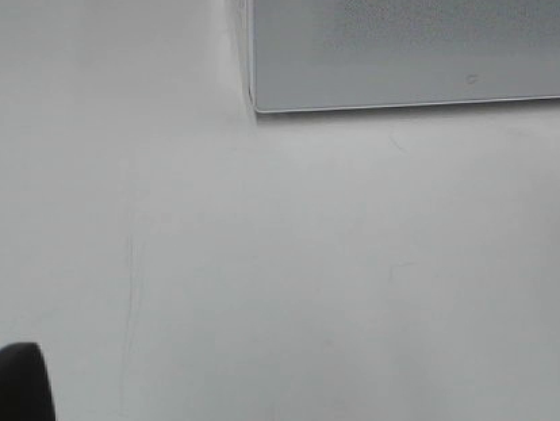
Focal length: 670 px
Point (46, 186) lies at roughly 49.4 centimeters from the camera.
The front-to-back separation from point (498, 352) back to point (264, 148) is 11.8 centimeters.
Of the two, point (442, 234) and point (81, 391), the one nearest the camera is point (81, 391).
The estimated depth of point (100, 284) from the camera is 43.7 centimeters.
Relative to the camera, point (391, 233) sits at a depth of 46.8 centimeters.
